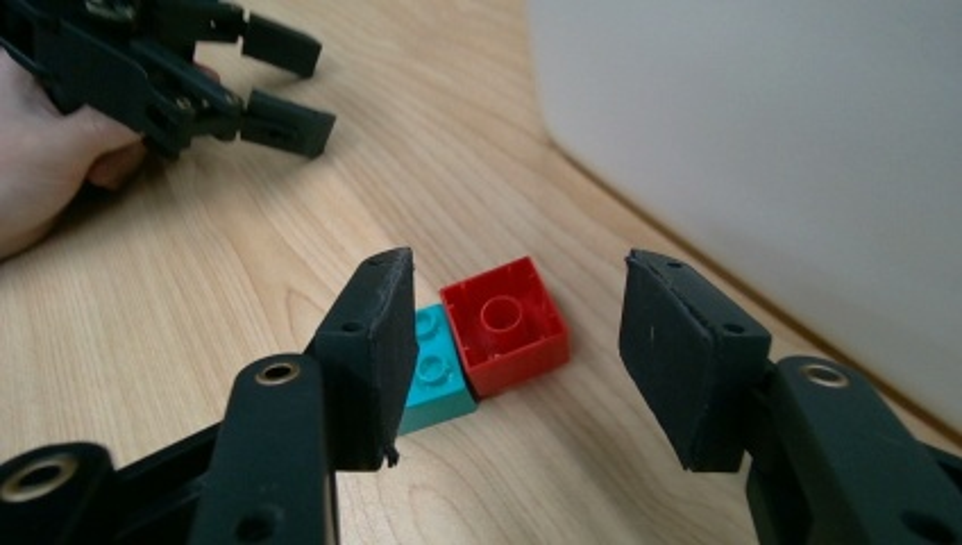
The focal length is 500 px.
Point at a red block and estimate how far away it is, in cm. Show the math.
Pixel: (509, 328)
Opposite edges: (487, 274), (526, 378)
Size in pixels = sqrt((526 - 487)^2 + (378 - 274)^2) = 111 px
True size ≈ 3.5 cm
Depth = focal length * true size / size in pixels = 500 * 3.5 / 111 = 15.8 cm
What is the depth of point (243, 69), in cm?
31.8
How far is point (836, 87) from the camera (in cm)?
9.5
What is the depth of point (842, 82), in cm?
9.4
